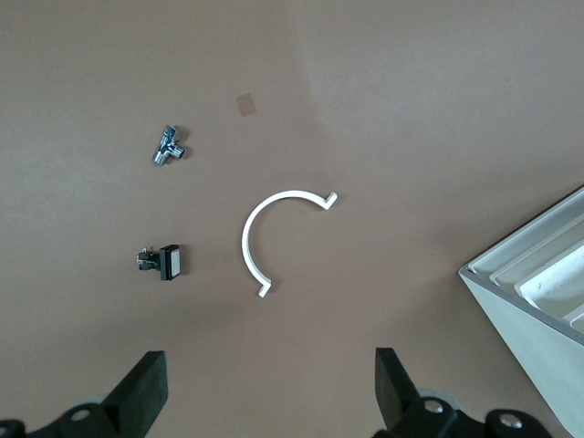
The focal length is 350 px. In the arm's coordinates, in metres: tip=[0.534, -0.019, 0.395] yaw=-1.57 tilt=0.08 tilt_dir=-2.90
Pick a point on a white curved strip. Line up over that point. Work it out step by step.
White curved strip: pixel (293, 193)
Where the gripper would land: (283, 220)
Gap right in the image ≈ 0.016 m
Gap up in the image ≈ 0.043 m
Image right, in the arm's axes = (cos(yaw), sin(yaw)) = (cos(-1.57), sin(-1.57)) = (0.001, -1.000)
Image up, in the arm's axes = (-sin(yaw), cos(yaw)) = (1.000, 0.001)
Move = gap right * image right + gap up * image up = 0.016 * (0.001, -1.000) + 0.043 * (1.000, 0.001) = (0.043, -0.016) m
New position = tip + move = (0.534, -0.019) + (0.043, -0.016) = (0.577, -0.035) m
Length of the move = sqrt(0.043^2 + (-0.016)^2) = 0.046 m
Lined up before moving (within 0.02 m)? 0.046 >= 0.02, so no
